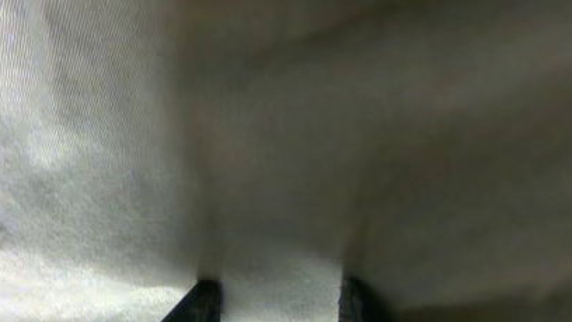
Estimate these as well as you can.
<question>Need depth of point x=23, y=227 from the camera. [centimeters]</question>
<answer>Approximately 10.4 centimeters</answer>
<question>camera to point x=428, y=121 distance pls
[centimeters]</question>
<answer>Approximately 9.6 centimeters</answer>
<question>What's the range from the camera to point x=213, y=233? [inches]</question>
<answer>Approximately 4.1 inches</answer>
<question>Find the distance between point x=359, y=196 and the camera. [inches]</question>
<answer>Approximately 4.0 inches</answer>
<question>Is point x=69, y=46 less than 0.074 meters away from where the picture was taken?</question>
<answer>No</answer>
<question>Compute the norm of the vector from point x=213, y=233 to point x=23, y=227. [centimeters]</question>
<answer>Approximately 4.4 centimeters</answer>
